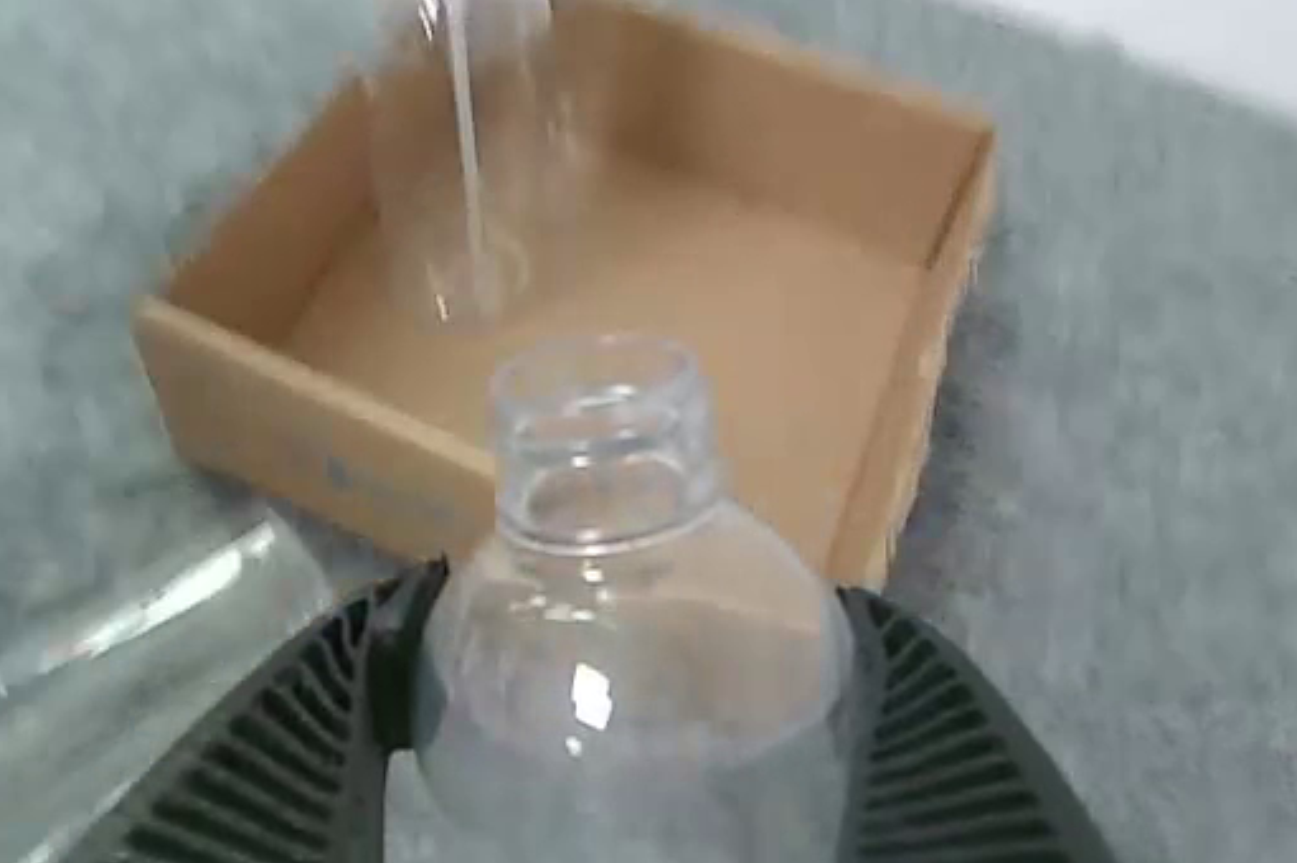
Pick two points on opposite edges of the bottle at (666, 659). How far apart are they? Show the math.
Actual size: about 4.3 cm
Edge pixels: (420, 659), (851, 659)
Size in pixels = 851 - 420 = 431 px
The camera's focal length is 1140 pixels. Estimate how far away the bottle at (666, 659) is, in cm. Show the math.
Distance from the camera = focal length * actual size / size in pixels = 1140 * 4.3 / 431 = 11.4 cm
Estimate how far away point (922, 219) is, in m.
0.330
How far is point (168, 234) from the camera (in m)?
0.321
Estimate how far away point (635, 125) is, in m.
0.345
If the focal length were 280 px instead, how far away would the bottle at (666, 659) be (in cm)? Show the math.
Distance from the camera = focal length * actual size / size in pixels = 280 * 4.3 / 431 = 2.8 cm
